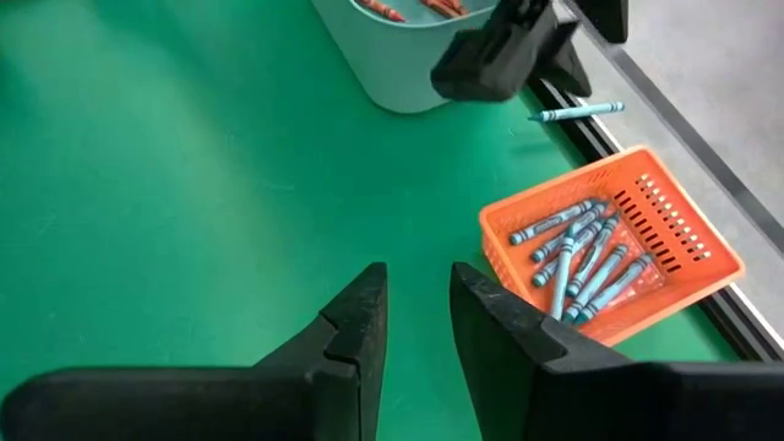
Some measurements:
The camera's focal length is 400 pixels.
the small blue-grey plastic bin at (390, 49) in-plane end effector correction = left: 0.9 cm; up: 6.9 cm
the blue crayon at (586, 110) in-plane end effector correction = right: 16.9 cm; up: 2.0 cm
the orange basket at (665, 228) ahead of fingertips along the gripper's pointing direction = 18.9 cm
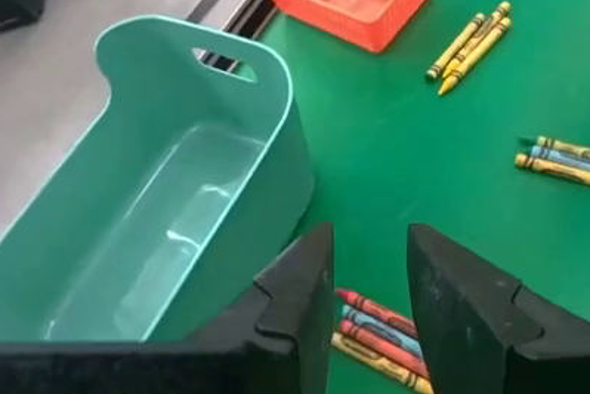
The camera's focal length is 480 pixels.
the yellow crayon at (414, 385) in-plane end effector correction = right: 4.3 cm; down: 17.5 cm
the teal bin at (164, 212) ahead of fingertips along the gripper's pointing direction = 26.9 cm
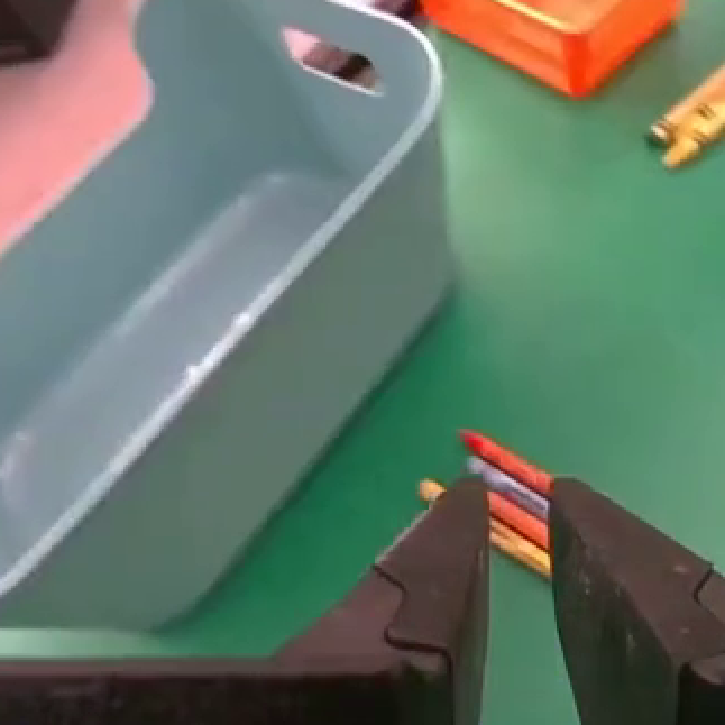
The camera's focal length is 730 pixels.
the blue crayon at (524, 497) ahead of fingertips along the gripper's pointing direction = 17.3 cm
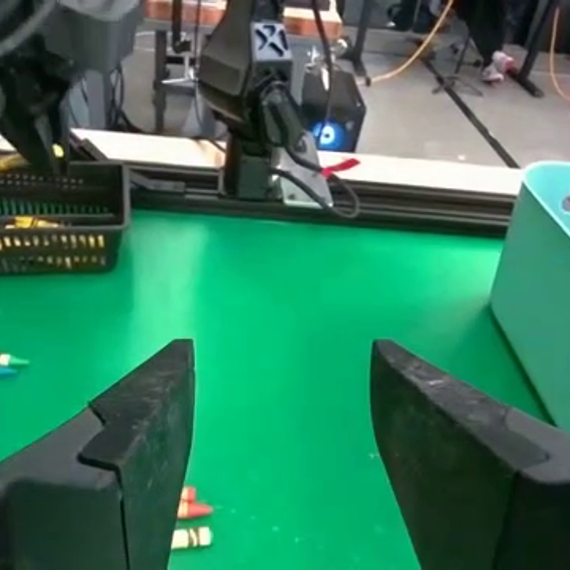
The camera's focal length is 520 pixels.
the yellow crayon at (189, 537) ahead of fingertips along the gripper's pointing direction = 10.5 cm
